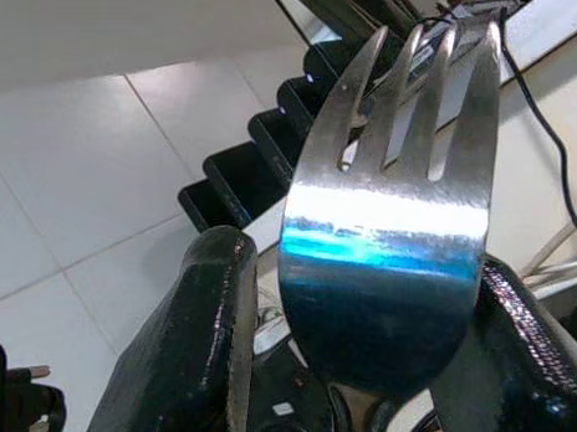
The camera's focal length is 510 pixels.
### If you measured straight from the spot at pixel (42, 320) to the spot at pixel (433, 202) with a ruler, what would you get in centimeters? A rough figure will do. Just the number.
70

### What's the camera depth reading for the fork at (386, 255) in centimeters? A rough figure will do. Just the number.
7

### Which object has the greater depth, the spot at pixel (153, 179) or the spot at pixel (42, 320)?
spot at pixel (153, 179)

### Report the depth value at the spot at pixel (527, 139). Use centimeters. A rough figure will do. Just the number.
40

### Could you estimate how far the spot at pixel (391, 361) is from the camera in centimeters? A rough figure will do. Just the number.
7

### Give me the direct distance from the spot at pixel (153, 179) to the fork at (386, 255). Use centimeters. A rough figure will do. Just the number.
83

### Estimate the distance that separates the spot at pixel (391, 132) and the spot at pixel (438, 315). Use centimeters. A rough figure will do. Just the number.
3

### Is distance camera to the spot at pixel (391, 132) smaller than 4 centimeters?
No.

